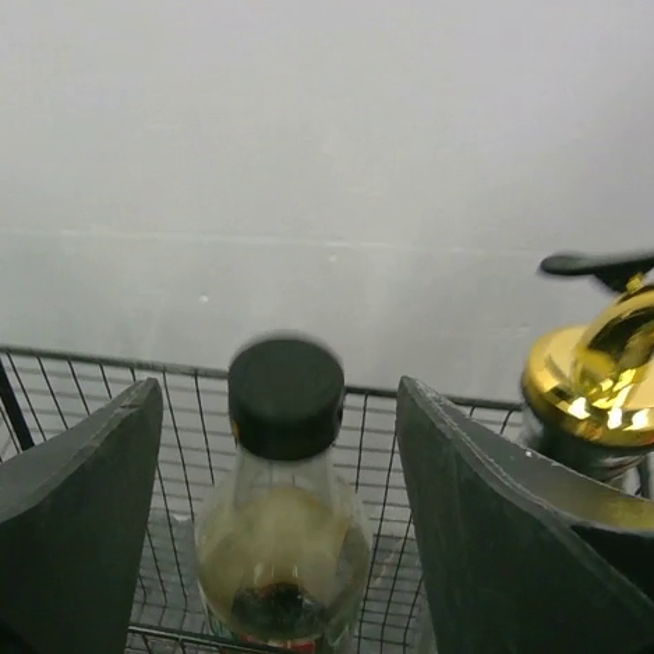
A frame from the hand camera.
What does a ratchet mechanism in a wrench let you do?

It lets you keep turning a fastener in one direction without taking the wrench off to reset it.

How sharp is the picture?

Somewhat blurry and soft.

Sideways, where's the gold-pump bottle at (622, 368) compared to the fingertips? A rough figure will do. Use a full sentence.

With respect to the gripper tips, the lateral displacement of the gold-pump bottle at (622, 368) is 7cm to the right.

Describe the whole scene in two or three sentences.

A clear bottle with a black cap stands in front of a dark wire mesh rack or basket, between two dark gripper fingers. To the right is part of another container with a shiny gold top and a black lever-like piece. A plain pale wall fills the background.

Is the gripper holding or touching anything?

No, its fingers are open on either side of a capped bottle without visibly gripping it.

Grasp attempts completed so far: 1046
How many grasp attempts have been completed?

1046 grasp attempts

